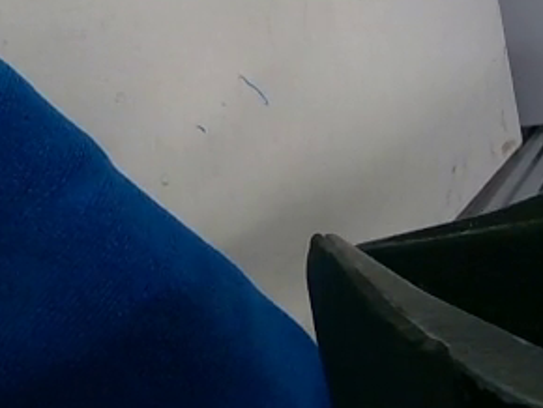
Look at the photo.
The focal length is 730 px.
Which of the two, the point at column 124, row 189 or the point at column 220, row 223, is further from the camera?
point at column 220, row 223
From the camera, how far is the point at column 182, row 311? Measure in cm. Number only.
15.6
Can you tell me which is farther away, the point at column 371, row 133 or the point at column 195, row 247?
point at column 371, row 133
distance the point at column 124, row 189 and the point at column 371, row 133
Measure in cm. Number only.
27.9
For this image, determine the depth of the point at column 373, row 208. Measure in cm. Number only.
41.6
Please verify whether the lens is less than 5.6 cm from the point at column 347, row 307.
No.
